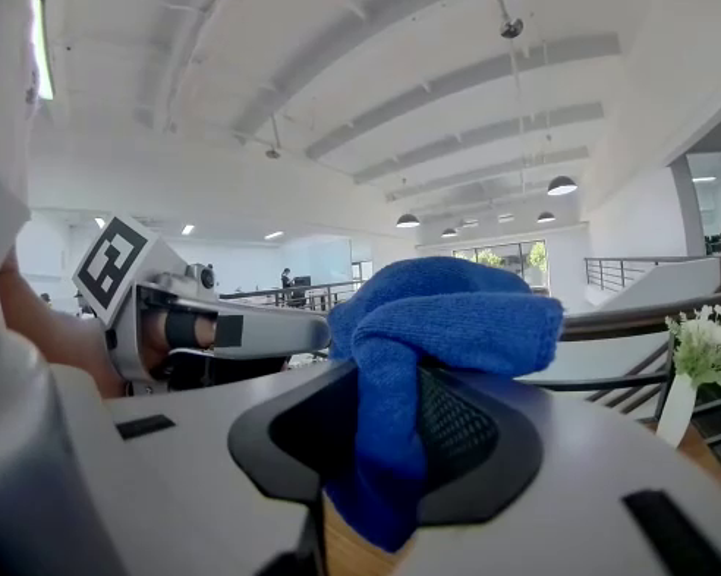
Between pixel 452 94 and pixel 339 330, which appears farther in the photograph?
pixel 452 94

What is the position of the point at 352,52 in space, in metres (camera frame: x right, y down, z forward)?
(-0.201, -2.696, 1.723)

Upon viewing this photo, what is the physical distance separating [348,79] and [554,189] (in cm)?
354.8

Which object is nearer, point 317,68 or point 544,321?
point 544,321

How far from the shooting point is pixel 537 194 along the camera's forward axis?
4846 millimetres

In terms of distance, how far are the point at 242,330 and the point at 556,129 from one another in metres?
5.148

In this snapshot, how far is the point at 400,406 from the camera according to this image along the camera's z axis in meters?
0.096

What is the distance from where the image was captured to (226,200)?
349.0 cm

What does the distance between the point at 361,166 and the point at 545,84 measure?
3.999 m

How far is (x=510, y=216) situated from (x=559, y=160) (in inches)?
92.30

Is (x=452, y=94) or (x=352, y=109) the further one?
(x=352, y=109)

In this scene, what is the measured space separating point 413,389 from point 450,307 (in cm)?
4.1

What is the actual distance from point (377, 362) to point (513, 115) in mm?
4571

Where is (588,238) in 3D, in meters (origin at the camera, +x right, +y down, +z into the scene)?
(6.678, -1.231, 4.403)

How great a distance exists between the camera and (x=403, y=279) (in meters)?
0.102

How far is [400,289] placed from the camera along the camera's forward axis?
0.101m

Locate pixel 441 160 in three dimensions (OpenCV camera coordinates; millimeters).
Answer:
(1748, -2783, 4118)

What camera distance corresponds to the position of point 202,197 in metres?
3.219

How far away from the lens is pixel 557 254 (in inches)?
200.36

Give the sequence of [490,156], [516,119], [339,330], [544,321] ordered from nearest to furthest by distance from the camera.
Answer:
1. [544,321]
2. [339,330]
3. [516,119]
4. [490,156]

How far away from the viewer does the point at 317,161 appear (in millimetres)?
4243

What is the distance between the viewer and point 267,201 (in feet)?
13.050

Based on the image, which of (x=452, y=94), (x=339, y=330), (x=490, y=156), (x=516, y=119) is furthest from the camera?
(x=490, y=156)
